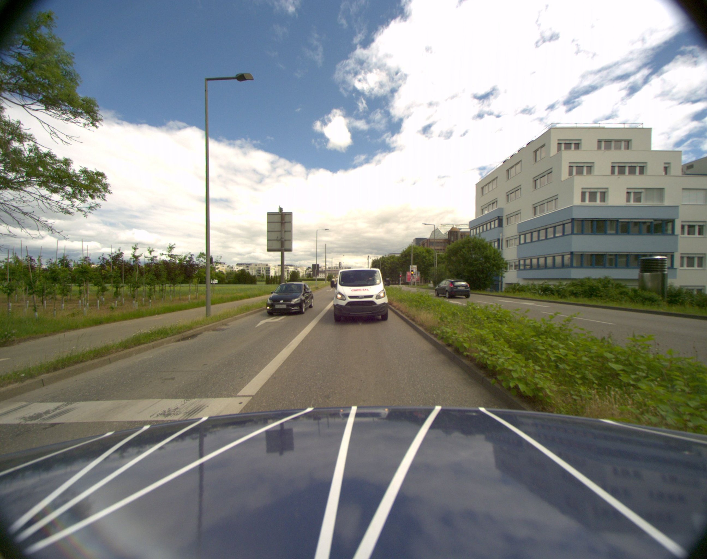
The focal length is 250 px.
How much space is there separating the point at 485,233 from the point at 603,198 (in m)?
16.9

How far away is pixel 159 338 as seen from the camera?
663 centimetres

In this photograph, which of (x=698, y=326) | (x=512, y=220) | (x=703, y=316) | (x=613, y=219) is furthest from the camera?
(x=512, y=220)

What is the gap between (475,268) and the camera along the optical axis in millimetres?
24891

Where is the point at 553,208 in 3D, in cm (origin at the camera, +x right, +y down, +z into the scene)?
(2559, -955, 3204)

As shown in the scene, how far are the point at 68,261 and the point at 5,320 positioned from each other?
587 inches

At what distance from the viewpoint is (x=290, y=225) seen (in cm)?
2181

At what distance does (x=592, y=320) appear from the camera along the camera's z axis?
9.20m

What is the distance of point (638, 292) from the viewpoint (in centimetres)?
1642

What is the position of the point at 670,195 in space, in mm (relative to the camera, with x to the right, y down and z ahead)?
(35566, -9830, 28030)

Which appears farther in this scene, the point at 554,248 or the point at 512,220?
the point at 512,220

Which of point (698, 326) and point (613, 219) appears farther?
point (613, 219)

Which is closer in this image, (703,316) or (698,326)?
(698,326)

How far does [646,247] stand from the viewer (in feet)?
89.3

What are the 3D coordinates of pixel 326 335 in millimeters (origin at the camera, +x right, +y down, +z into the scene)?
(-871, 1606, 7525)

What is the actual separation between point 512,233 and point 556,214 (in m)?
9.20

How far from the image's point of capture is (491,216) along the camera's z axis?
141ft

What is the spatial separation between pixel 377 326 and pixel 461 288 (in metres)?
10.8

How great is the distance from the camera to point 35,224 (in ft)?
28.5

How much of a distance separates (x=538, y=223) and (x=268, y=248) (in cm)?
3337

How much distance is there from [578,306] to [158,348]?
17.6 metres

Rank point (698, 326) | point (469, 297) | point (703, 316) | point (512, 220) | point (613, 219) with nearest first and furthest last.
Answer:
point (698, 326), point (703, 316), point (469, 297), point (613, 219), point (512, 220)

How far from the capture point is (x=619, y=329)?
778 centimetres
